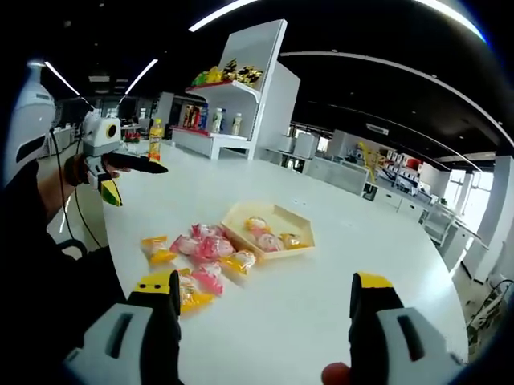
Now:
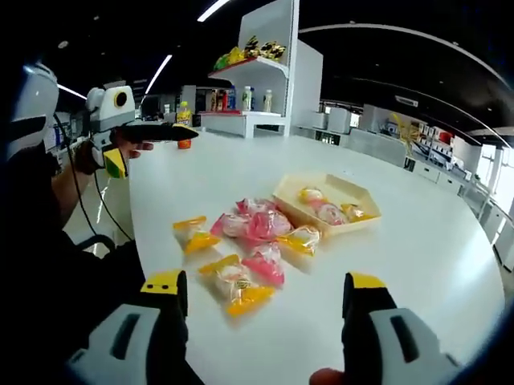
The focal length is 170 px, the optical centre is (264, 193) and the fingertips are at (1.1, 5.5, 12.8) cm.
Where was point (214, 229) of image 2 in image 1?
[172, 247]
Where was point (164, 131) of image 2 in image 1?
[142, 163]
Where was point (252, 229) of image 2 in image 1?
[201, 250]
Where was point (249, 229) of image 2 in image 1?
[199, 250]
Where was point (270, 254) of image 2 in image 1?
[212, 270]
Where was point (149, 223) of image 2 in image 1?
[122, 237]
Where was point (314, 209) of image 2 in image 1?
[255, 237]
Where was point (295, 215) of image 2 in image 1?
[238, 241]
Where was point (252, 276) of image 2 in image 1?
[198, 285]
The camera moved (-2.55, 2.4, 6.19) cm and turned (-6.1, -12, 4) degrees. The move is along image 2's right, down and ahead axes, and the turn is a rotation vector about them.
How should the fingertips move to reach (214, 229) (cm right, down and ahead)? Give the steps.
Match in image 1: (172, 247)
Lens distortion: too large to triangulate
Depth by eye ~ 22.0 cm
Right of the camera ~ -6.8 cm
Down from the camera ~ 5.0 cm
Offset = (right, down, depth) - fingertips = (-6.8, 5.0, 22.0) - (1.1, 5.5, 12.8) = (-7.9, -0.5, 9.2) cm
Would closing now pinch that exact spot? no
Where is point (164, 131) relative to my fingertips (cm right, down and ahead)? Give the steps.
Match in image 1: (142, 163)
Lens distortion: too large to triangulate
Depth by eye ~ 22.6 cm
Right of the camera ~ -16.1 cm
Down from the camera ~ -9.9 cm
Offset = (right, down, depth) - fingertips = (-16.1, -9.9, 22.6) - (1.1, 5.5, 12.8) = (-17.2, -15.4, 9.8) cm
Would closing now pinch that exact spot? no
